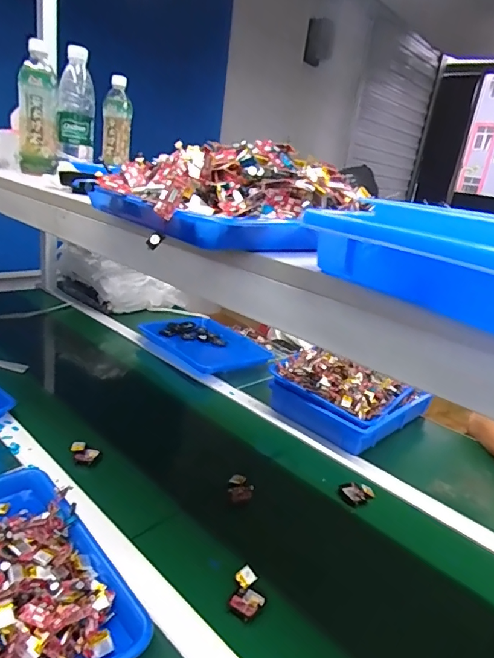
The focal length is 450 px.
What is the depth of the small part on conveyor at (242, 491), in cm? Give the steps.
Edges: (240, 474), (240, 504)
Physical span ≈ 4.7 cm
Span in pixels = 504 - 474 = 30 px
Distance from the camera = focal length · physical span / span in pixels = 450 · 4.7 / 30 = 70.5 cm
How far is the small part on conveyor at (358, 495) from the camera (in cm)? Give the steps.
Edges: (338, 494), (375, 494)
Physical span ≈ 6.2 cm
Span in pixels = 375 - 338 = 37 px
Distance from the camera = focal length · physical span / span in pixels = 450 · 6.2 / 37 = 75.4 cm
